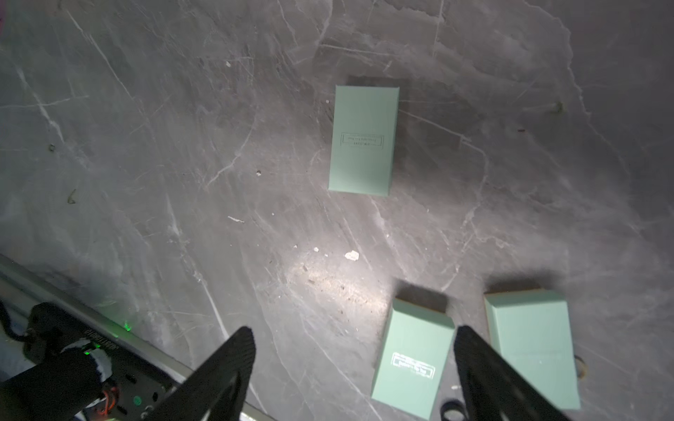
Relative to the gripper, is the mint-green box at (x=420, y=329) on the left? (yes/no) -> no
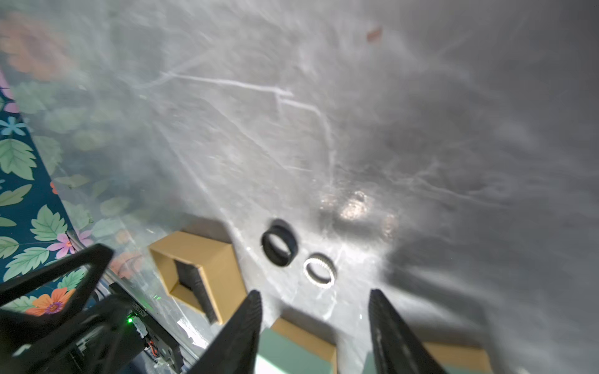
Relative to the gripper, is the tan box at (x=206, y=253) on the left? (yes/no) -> yes
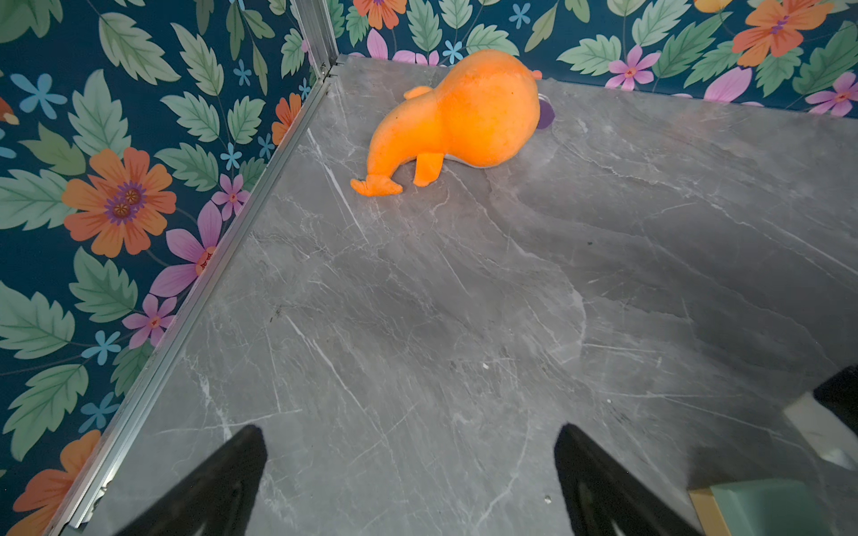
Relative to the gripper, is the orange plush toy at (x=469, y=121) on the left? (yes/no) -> no
